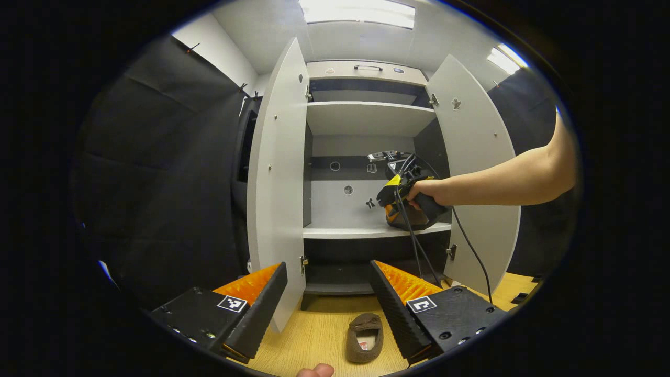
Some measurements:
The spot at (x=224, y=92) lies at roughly 28 in from the camera.
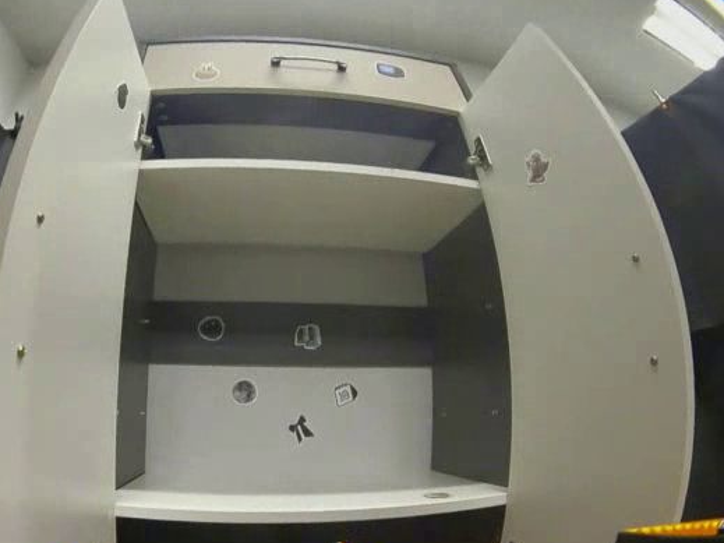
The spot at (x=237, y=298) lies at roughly 29 in from the camera.
